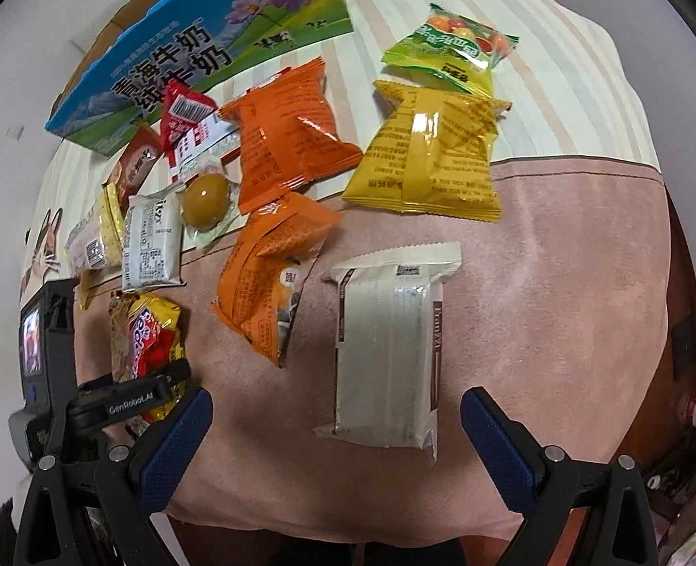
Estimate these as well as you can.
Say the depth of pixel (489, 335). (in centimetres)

It's roughly 17.8 centimetres from the lens.

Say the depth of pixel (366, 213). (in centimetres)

It's roughly 21.0 centimetres from the lens.

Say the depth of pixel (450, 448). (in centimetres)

It's roughly 17.3 centimetres from the lens.

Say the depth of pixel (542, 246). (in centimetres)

It's roughly 17.5 centimetres from the lens.

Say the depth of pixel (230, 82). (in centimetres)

It's roughly 26.7 centimetres from the lens.

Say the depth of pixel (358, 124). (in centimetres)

It's roughly 22.2 centimetres from the lens.

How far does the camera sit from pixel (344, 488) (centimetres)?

Roughly 18.4 centimetres.

